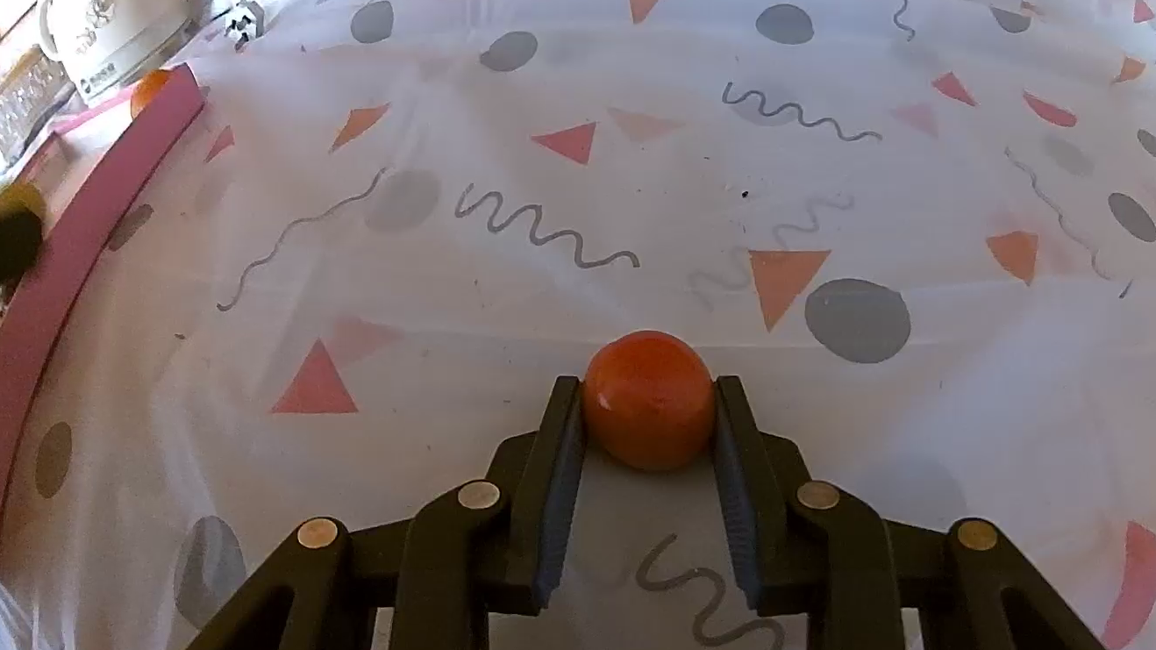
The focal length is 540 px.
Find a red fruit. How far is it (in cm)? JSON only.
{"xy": [650, 414], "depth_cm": 10.4}
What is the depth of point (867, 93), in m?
0.217
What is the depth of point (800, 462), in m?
0.090
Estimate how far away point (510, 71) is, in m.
0.235
